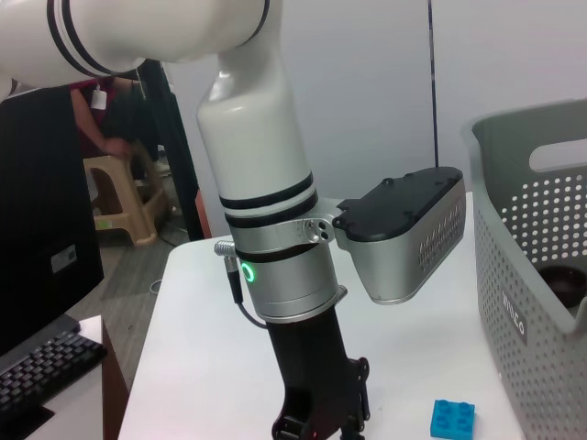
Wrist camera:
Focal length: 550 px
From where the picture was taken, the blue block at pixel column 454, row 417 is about 0.44 m away.
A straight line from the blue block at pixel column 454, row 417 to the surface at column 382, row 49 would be 0.56 m long.
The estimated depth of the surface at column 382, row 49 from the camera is 0.82 m.
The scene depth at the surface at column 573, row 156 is 0.85 m.
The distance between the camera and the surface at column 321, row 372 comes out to 0.38 m.
